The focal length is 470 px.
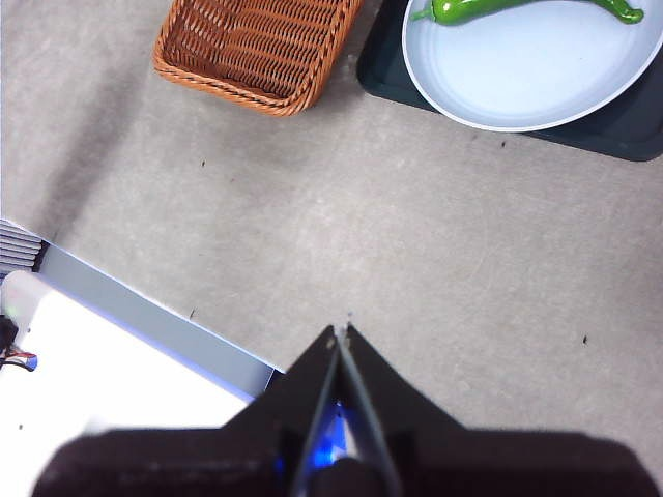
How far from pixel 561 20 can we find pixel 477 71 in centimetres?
7.6

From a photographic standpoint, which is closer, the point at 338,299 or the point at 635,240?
the point at 635,240

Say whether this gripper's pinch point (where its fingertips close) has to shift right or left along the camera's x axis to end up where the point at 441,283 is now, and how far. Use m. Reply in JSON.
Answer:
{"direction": "right", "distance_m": 0.083}

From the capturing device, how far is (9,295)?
2.078 ft

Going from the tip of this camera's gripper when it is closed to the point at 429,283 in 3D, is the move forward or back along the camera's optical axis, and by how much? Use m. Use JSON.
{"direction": "forward", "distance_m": 0.265}

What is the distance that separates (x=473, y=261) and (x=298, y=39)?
282 millimetres

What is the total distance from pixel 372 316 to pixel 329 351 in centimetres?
29.3

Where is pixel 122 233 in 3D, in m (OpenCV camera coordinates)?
(-0.239, -0.015, 0.516)

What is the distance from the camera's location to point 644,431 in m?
0.318

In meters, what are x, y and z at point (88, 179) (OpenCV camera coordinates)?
(-0.294, -0.079, 0.550)

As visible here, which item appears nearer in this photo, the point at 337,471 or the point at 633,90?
the point at 337,471

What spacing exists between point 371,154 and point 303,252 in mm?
110

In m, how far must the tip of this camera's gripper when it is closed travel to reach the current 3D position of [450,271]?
0.276

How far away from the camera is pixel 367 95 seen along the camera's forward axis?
44.3cm

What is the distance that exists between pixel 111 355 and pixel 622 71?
58.2 cm

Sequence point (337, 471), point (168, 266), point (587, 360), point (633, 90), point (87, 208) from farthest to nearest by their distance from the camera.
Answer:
point (87, 208), point (168, 266), point (633, 90), point (587, 360), point (337, 471)

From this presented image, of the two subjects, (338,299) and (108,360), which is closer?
(338,299)

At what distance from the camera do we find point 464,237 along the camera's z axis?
0.385 meters

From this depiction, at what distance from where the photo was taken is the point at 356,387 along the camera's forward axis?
0.315 ft

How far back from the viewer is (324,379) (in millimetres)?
97

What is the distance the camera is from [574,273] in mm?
352

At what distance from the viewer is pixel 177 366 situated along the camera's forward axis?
1.718ft

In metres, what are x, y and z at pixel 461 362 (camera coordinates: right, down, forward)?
(0.095, 0.091, 0.367)

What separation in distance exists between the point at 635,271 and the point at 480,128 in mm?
163

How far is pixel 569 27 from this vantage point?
1.255 ft

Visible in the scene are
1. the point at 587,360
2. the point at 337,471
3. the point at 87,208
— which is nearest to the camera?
the point at 337,471

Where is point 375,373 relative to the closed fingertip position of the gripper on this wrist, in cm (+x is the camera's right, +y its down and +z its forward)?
(0.7, -0.3, -2.4)
